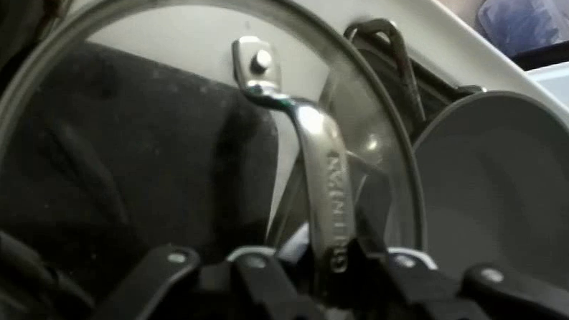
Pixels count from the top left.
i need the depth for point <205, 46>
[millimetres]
It's roughly 192 mm from the lens.

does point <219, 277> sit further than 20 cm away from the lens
Nope

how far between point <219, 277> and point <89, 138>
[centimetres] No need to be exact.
Looks like 8 cm.

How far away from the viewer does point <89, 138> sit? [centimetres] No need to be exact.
It's 17 cm away.

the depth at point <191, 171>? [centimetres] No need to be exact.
Close to 19 cm.

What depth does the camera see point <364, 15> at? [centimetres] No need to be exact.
I'd estimate 39 cm.

